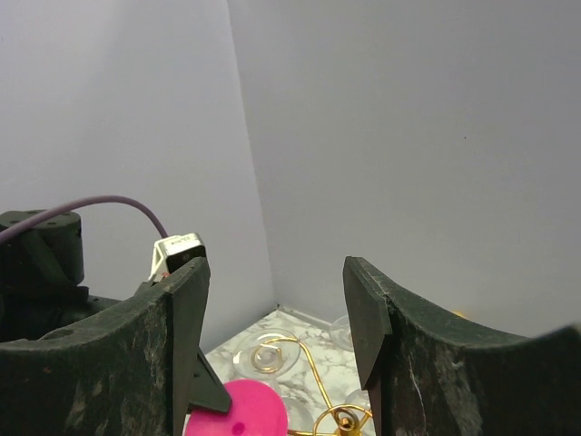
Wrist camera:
Input: Need depth of pixel (113, 250) from the camera. A rough figure will do. Tell me briefly.
Output: From where the picture was taken, pixel (113, 250) is about 0.76 meters away.
Input: Give the depth of pixel (310, 421) relative to the camera. A rough figure will do. Tell me briefly.
Output: From the lens, pixel (310, 421) is about 0.68 meters away.
Input: Does the camera see pixel (526, 201) from a shorter distance than pixel (135, 234)?
Output: yes
Input: Along the viewing direction, how far away is pixel (532, 242)? A rough figure will do. Tell me briefly.
Output: Along the camera's viewing axis, pixel (532, 242) is 0.59 meters out.
Input: Using depth, how far is pixel (532, 242) from pixel (113, 250)? A rough figure will do. Tell me briefly.
Output: From pixel (532, 242) to pixel (113, 250) it is 0.80 meters.
Input: Give the depth of pixel (80, 186) relative to the camera. A rough figure will do. Tell me briefly.
Output: The camera is separated from pixel (80, 186) by 0.70 meters.
Input: how far between pixel (526, 201) and pixel (500, 322)
A rough figure will do. Tell me briefly.
Output: Taking depth into account, pixel (526, 201) and pixel (500, 322) are 0.24 meters apart.
